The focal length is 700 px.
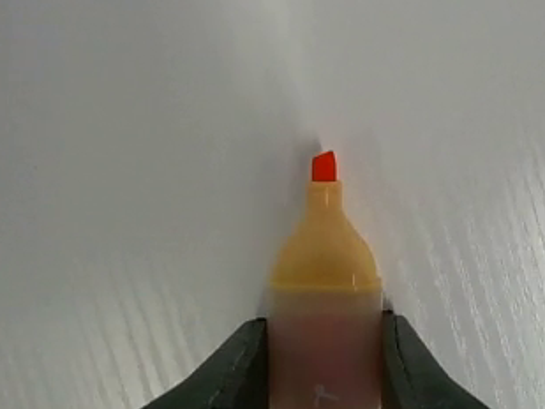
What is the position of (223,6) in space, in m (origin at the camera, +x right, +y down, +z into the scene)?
(-0.010, -0.040, 0.144)

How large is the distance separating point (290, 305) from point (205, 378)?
3.3 cm

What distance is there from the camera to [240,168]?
0.148m

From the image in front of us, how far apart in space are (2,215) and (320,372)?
7.5 centimetres

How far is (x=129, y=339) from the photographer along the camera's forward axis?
15.5 centimetres

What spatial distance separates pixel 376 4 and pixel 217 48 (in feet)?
0.109

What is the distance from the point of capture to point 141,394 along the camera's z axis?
6.15 inches

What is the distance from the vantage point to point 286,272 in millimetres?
138

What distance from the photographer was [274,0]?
143 millimetres

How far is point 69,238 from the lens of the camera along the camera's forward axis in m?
0.154

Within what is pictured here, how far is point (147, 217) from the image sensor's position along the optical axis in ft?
0.496

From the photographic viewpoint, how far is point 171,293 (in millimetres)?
153

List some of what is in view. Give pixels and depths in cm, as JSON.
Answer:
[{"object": "orange highlighter", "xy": [323, 277], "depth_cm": 13.7}]

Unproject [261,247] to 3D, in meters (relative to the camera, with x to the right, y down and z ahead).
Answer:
(-0.002, 0.009, 0.149)

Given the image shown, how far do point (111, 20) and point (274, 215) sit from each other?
0.051m
